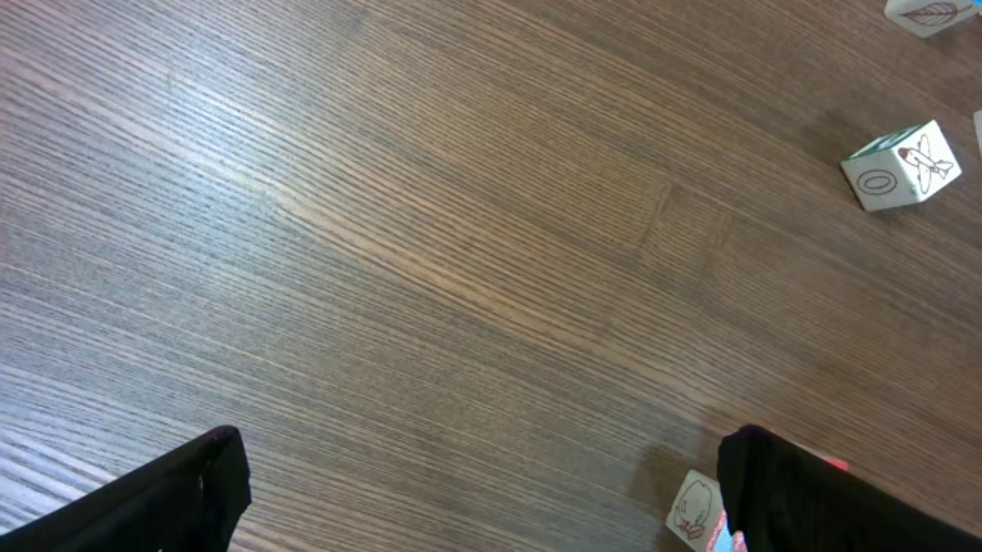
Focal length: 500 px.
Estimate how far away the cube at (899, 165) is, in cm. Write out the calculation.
Real size ≈ 3.6 cm
Edge pixels: (884, 137), (919, 202)
Size in the image = √((919 - 884)² + (202 - 137)²) = 74 px
Distance from the camera = focal length × real size / size in the image = 500 × 3.6 / 74 = 24.3 cm
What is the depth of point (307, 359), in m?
0.215
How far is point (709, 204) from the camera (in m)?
0.251
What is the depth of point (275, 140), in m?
0.216
